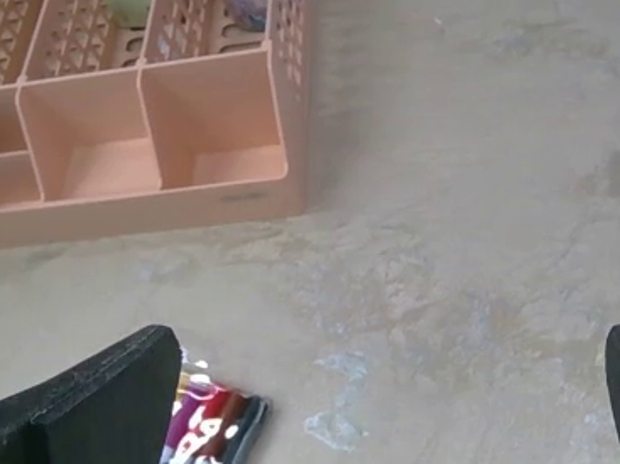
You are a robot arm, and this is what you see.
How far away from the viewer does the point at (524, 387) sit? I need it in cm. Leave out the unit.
38.7

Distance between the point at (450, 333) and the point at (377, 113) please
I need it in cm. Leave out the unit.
17.5

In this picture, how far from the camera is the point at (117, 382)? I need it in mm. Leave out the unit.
120

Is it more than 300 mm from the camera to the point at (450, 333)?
Yes.

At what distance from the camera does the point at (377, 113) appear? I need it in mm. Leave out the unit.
514

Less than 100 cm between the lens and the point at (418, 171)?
Yes.

